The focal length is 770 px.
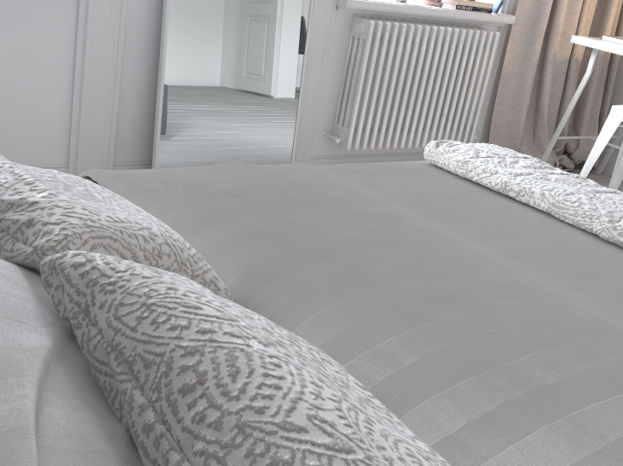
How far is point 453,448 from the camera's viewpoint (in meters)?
0.84

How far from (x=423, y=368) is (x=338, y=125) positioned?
2.72 metres

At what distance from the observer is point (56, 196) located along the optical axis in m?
0.90

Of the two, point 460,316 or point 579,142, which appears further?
point 579,142

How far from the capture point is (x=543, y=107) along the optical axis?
13.5 feet

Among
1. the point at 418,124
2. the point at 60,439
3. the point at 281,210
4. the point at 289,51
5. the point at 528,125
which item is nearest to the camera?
the point at 60,439

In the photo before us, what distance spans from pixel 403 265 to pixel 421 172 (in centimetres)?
82

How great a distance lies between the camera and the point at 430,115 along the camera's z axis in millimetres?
3759

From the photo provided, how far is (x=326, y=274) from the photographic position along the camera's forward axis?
1.13m

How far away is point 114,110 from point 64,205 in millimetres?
2155

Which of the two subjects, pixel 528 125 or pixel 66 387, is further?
pixel 528 125

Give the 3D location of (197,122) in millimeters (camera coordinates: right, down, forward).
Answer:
(-461, -445, 3065)

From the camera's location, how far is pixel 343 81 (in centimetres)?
353

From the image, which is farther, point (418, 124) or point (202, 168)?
point (418, 124)

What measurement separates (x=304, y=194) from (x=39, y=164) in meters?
1.76

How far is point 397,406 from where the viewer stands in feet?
2.94

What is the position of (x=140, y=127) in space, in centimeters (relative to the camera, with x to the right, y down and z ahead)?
(-69, -43, 305)

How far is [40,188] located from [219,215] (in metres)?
0.43

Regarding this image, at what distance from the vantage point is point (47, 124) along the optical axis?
2832 mm

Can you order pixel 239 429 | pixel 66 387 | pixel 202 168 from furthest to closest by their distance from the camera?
pixel 202 168 → pixel 66 387 → pixel 239 429

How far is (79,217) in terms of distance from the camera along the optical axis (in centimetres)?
86

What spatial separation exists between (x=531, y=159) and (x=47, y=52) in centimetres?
174

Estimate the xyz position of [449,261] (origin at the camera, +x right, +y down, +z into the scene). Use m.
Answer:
(0.22, 0.05, 1.22)
